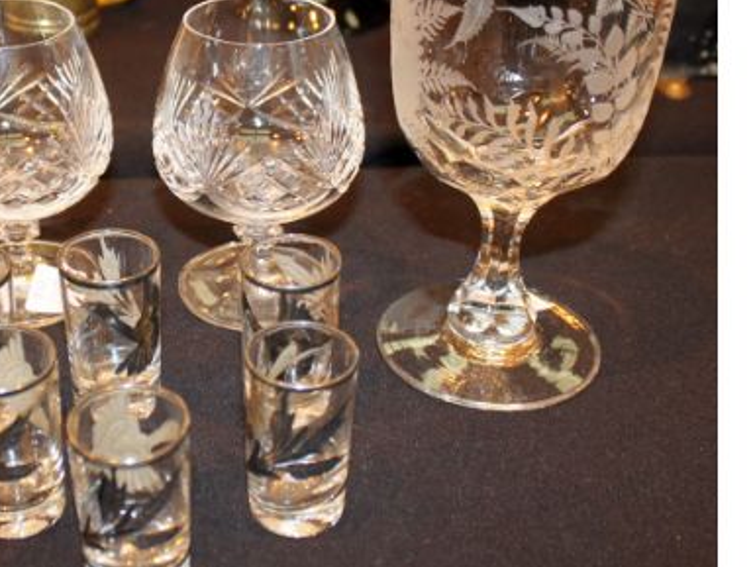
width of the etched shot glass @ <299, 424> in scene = 3.3 centimeters.
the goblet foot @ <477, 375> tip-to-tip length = 8.2 centimeters.
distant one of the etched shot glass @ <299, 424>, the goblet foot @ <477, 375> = The goblet foot.
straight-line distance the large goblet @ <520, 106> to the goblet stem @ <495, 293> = 8.5 centimeters.
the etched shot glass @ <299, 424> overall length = 6.8 centimeters.
